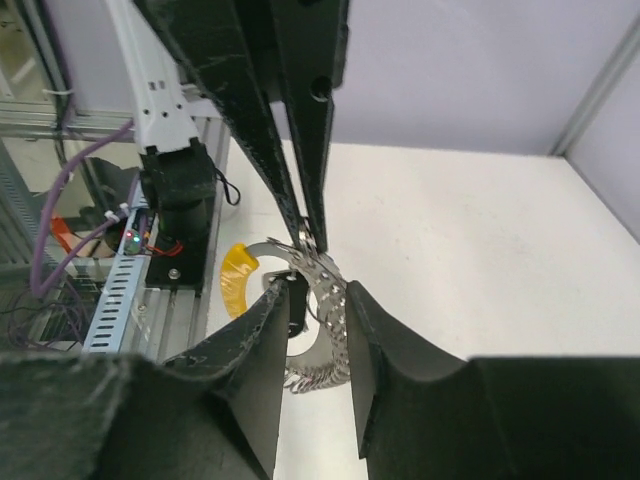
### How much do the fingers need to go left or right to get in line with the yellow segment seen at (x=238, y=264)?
Left: 42 millimetres.

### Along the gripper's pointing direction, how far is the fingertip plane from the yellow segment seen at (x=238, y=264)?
Approx. 38 millimetres.

